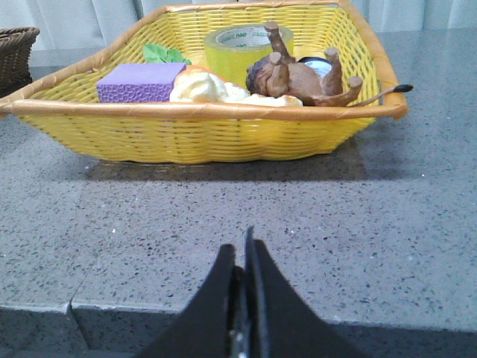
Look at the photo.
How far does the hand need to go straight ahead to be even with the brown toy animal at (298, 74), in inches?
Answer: 7.5
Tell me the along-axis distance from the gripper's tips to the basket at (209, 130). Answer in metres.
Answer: 0.151
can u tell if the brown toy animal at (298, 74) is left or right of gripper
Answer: right
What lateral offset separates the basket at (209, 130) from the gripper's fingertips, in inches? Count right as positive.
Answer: -0.9
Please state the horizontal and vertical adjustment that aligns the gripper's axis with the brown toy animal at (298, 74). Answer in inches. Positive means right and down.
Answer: 1.7, -1.6
